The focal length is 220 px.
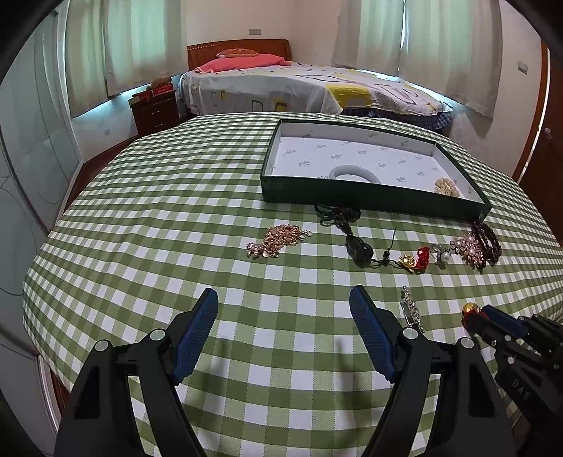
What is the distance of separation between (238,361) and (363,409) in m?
0.094

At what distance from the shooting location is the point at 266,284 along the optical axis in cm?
17.4

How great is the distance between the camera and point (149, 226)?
219 mm

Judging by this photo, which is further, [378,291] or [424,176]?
[424,176]

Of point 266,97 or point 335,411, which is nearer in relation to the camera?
point 335,411

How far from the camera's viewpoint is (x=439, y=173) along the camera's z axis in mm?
312

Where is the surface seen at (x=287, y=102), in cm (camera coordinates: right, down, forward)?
(1.3, -50.0, 70.0)

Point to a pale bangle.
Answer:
[354, 173]

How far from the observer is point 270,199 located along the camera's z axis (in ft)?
0.789

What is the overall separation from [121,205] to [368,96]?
2.698 feet

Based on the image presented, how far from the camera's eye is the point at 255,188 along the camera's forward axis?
26.4 centimetres

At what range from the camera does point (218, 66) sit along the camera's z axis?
1515mm

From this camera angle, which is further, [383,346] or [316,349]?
[316,349]

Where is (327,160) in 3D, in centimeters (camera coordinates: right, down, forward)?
(6.7, -11.5, 31.4)

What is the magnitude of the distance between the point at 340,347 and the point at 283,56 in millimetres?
3154

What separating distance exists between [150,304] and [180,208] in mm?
126

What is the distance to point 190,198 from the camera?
0.831 feet

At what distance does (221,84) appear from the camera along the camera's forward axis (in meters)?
1.045
